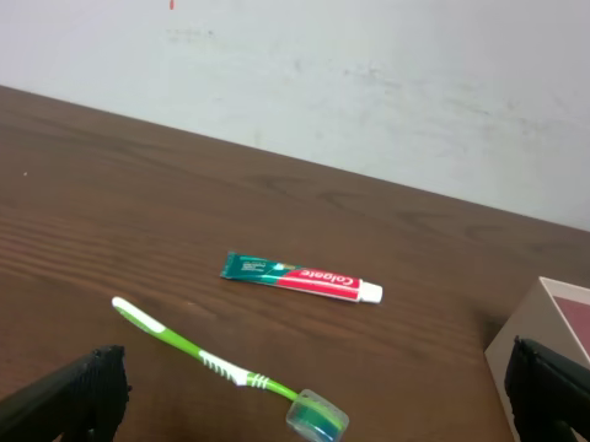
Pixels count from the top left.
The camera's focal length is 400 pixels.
I need to move sideways to line up with the toothpaste tube @ (300, 276), and the move is 8 mm to the left.
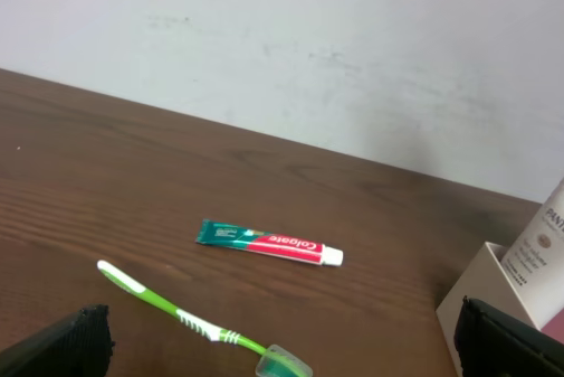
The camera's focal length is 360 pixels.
I need to move sideways to line up with the toothbrush @ (184, 318), and the move is 69 mm to the left.
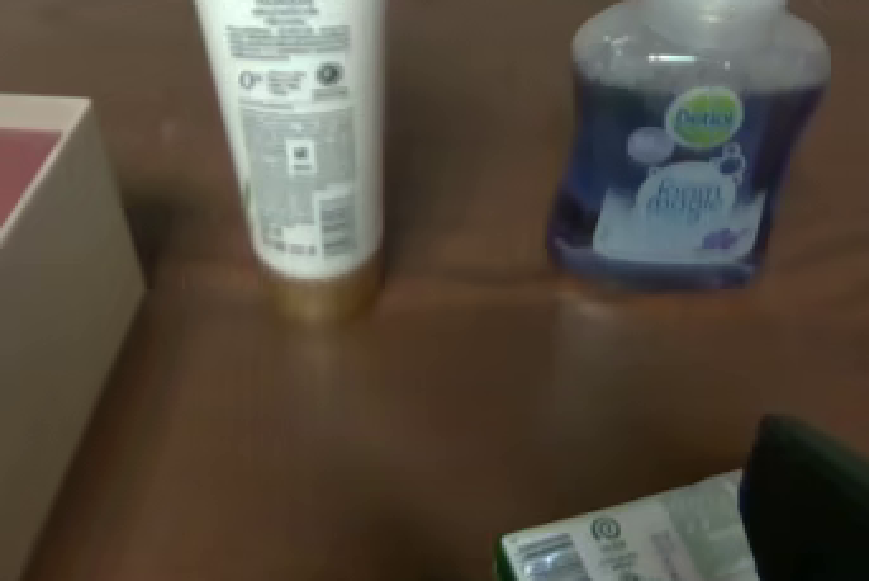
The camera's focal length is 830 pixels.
I need to move sideways to line up with the soap bottle, and the move is 109 mm to the right.
